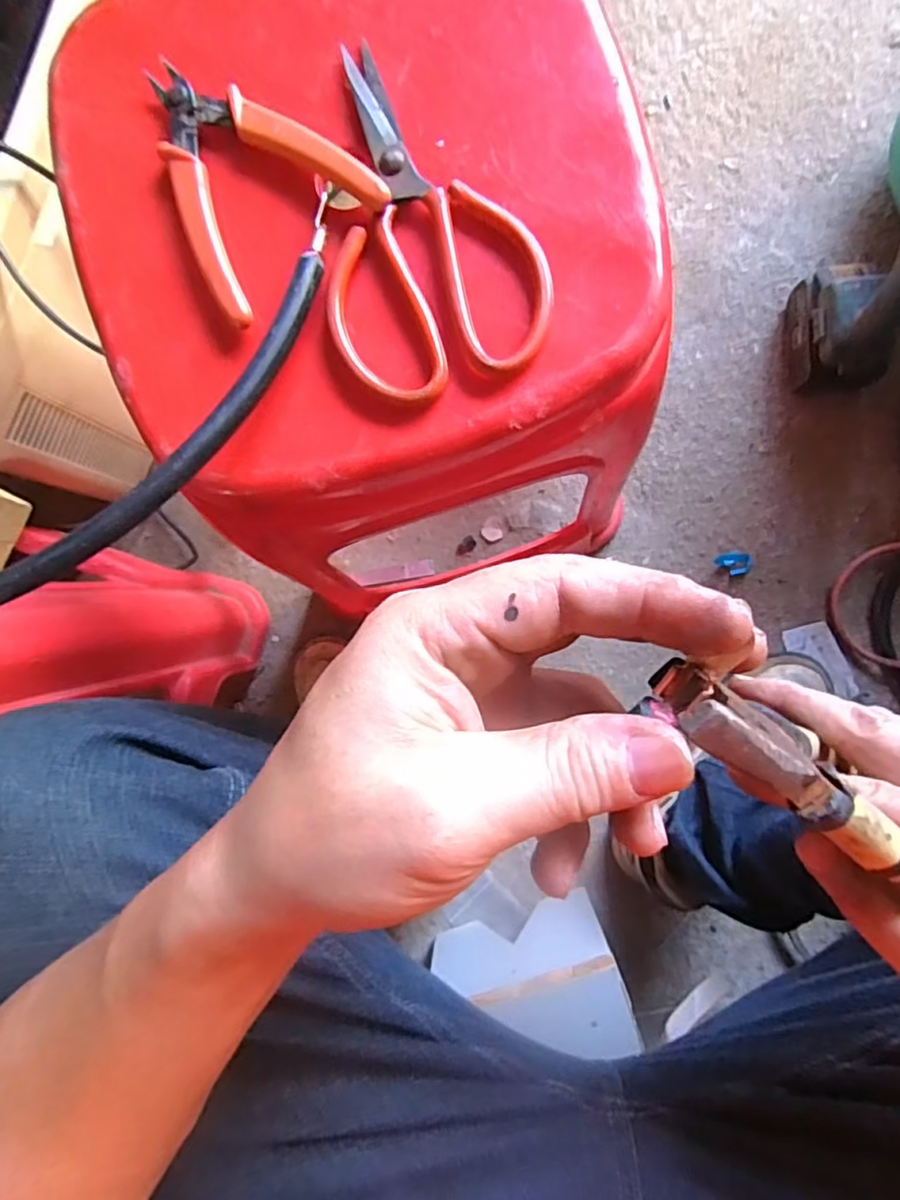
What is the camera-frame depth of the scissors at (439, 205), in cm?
27.3
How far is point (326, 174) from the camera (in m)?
0.270
